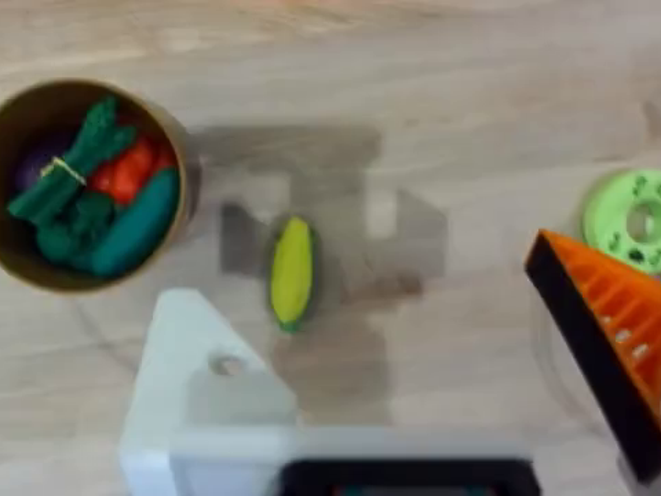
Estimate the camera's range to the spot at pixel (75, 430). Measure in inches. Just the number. 15.9
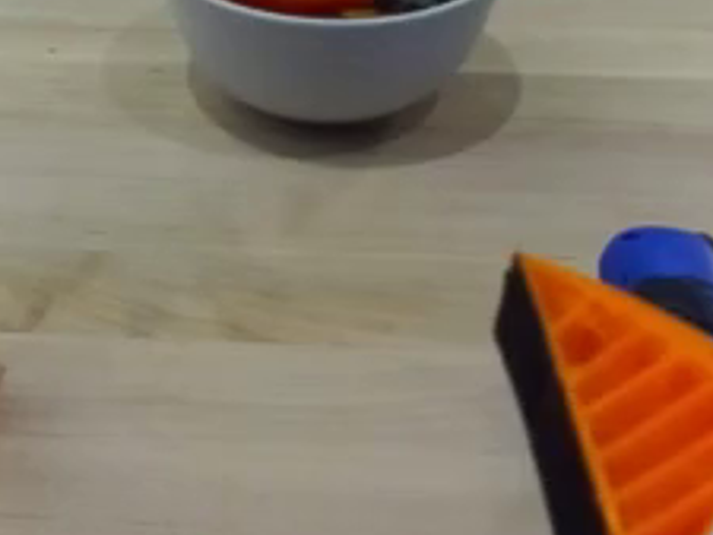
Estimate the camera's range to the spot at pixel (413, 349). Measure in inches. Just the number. 16.0
